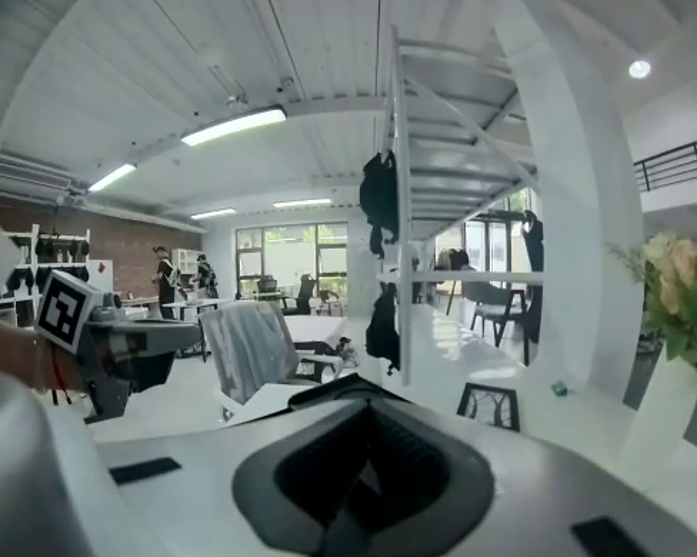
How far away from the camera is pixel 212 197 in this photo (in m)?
4.07

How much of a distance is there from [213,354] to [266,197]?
4.06 m

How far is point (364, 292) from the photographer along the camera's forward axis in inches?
186.15

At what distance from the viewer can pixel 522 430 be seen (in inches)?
9.50

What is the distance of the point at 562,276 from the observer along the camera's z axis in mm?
422

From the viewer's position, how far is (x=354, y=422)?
0.09 metres

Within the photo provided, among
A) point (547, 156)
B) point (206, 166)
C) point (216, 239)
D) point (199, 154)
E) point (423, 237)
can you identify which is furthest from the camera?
point (216, 239)

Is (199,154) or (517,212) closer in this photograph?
(199,154)

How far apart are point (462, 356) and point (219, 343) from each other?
1117 mm

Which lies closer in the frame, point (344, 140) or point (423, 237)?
point (423, 237)

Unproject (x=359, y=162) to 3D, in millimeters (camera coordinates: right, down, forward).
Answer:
(147, -1957, 3390)

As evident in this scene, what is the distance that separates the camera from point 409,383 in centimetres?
57.3

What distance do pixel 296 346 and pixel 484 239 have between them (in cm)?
541.1

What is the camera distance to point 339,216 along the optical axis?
4.58 metres

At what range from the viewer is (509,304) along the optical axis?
3.878 ft

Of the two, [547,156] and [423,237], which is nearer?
[547,156]

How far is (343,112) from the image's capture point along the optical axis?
196.4 cm

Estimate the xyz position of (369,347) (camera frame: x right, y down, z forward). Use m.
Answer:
(0.064, 0.222, 0.660)

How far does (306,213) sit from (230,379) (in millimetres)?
4214

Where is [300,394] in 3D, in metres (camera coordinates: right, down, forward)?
(-0.080, 0.184, 0.313)

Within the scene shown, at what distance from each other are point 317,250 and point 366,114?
116.17 inches

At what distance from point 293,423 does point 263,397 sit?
460mm

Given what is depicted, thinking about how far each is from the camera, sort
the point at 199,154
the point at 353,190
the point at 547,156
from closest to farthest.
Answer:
the point at 547,156 < the point at 199,154 < the point at 353,190
